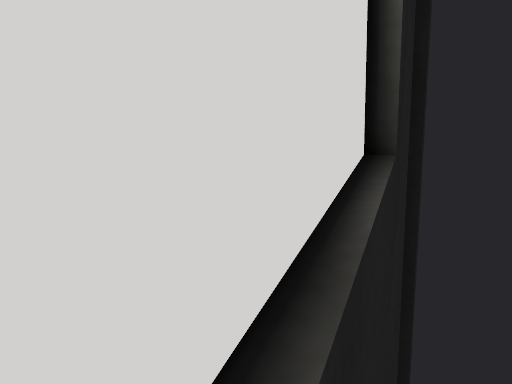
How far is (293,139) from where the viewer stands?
311 mm

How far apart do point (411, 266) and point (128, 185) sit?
4.255 feet

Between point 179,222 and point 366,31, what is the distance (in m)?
0.535

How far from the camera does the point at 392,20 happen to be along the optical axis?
616 millimetres

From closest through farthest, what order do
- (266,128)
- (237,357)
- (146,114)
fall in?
(146,114) → (237,357) → (266,128)

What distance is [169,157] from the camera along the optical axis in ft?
0.528

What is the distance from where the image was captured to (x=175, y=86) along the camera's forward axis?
162 mm

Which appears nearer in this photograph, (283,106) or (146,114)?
(146,114)

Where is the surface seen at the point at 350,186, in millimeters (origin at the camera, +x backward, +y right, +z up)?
(-510, 101, 6)

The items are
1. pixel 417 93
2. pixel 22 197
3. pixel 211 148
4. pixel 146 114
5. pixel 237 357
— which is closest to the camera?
pixel 22 197

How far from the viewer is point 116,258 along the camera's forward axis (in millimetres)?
136

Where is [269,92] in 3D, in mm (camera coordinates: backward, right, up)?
(-258, 7, 54)

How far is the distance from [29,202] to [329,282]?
21.8 centimetres

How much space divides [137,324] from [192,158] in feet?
0.204

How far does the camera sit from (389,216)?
59.2 cm

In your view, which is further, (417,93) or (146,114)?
(417,93)

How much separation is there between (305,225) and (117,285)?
233 mm

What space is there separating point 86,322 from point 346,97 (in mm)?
424

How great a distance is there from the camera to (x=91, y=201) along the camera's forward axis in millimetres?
124

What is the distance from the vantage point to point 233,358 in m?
0.222

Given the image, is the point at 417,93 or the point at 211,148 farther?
the point at 417,93

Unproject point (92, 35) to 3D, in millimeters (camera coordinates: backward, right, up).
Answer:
(-121, -41, 40)

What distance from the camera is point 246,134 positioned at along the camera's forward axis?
22.9 cm
